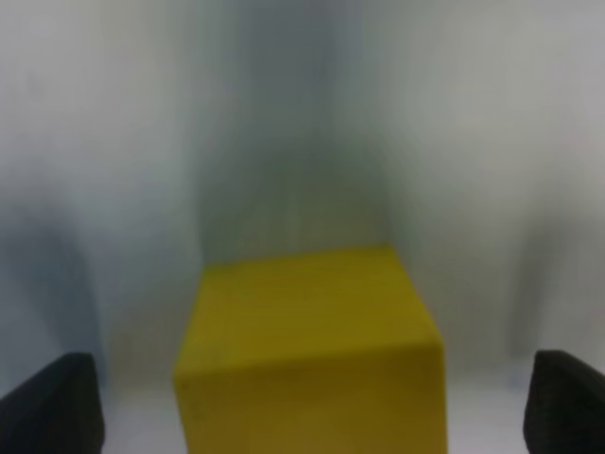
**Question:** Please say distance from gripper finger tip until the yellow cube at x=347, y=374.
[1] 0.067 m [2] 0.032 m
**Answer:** [2]

